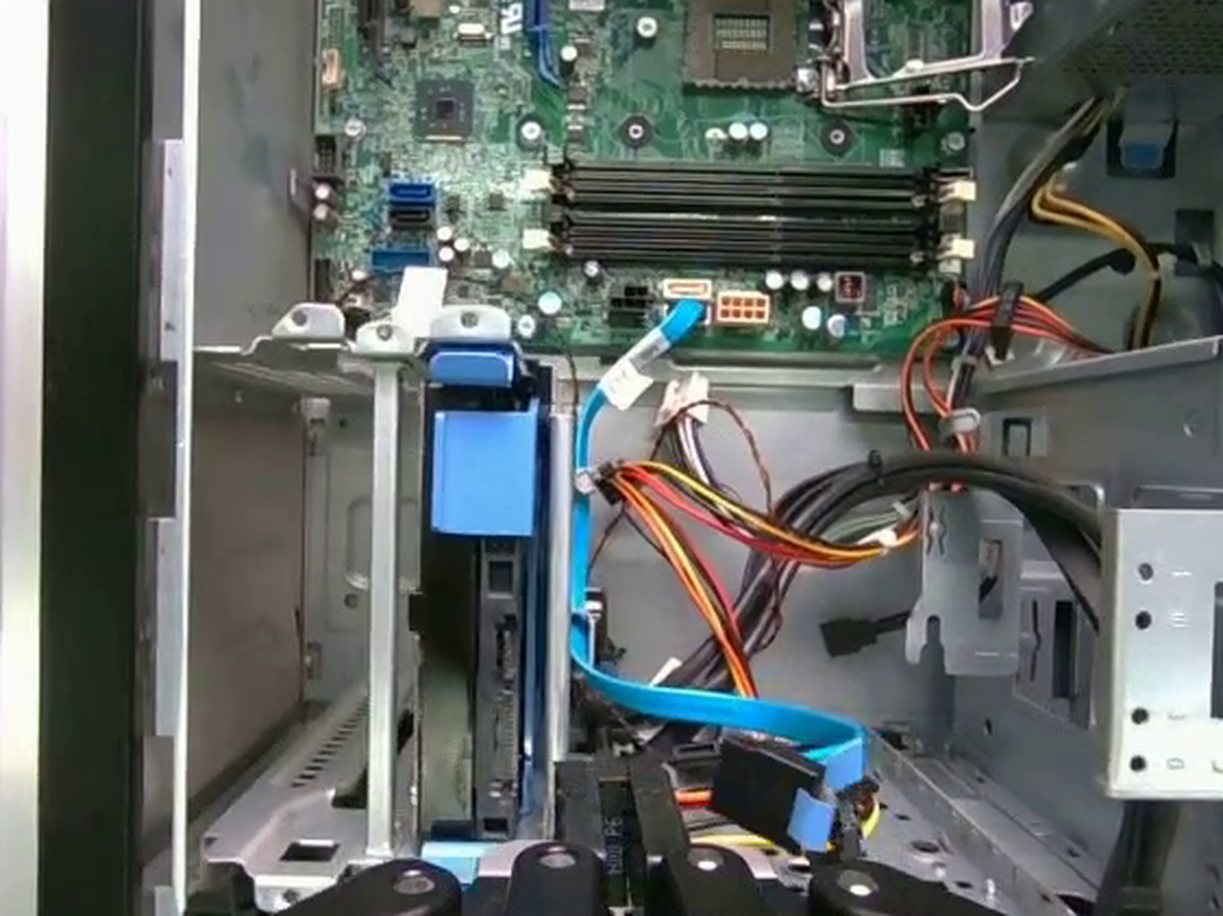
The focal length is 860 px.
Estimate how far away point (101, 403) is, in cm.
16.7
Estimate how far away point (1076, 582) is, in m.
0.22
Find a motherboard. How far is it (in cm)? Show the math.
Pixel: (582, 125)
Edge pixels: (316, 146), (967, 146)
Apparent size = 967 − 316 = 651 px
Real size ≈ 24.1 cm
Depth = focal length × real size / apparent size = 860 × 24.1 / 651 = 31.8 cm
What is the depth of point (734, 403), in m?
0.33
